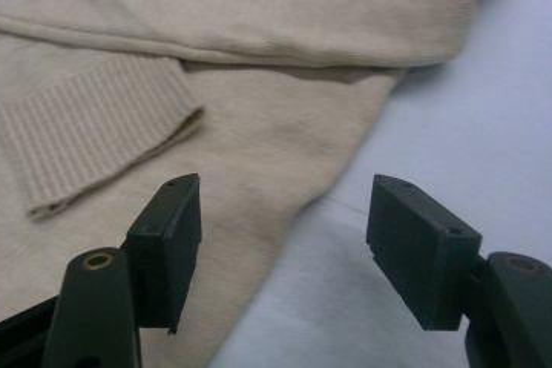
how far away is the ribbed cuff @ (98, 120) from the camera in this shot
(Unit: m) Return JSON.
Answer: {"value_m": 0.148}
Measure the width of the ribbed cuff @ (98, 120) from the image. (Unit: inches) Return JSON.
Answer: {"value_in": 3.2}
